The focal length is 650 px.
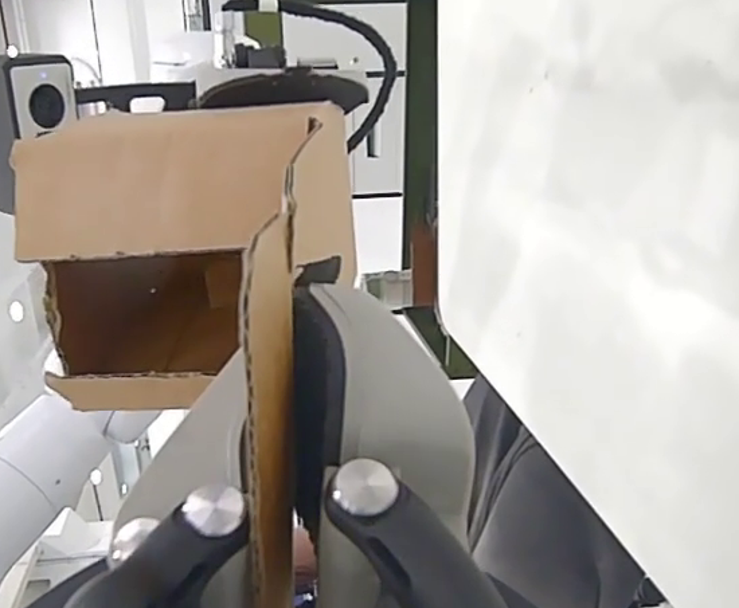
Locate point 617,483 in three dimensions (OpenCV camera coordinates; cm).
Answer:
(14.5, 10.4, 38.1)

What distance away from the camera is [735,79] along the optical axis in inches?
10.19

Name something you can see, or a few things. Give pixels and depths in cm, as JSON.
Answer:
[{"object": "carton", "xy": [160, 215], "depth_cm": 13.9}]

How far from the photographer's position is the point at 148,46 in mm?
5478

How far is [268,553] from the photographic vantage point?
0.296ft

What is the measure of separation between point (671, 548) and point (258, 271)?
1.055 feet

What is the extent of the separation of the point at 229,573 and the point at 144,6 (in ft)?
20.474

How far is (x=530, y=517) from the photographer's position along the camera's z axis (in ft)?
2.371

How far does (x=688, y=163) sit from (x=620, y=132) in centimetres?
5.8

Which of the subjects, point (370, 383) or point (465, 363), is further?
point (465, 363)

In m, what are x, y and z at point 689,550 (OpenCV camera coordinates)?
(0.159, 0.121, 0.318)

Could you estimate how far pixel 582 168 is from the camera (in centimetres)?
38.0

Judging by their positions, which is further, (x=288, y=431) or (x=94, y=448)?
(x=94, y=448)

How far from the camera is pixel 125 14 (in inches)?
213.66

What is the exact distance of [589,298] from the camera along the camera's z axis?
0.391 m

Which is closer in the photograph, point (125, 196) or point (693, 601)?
point (125, 196)

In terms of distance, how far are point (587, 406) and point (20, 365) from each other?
610.2cm

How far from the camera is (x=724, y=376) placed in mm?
283
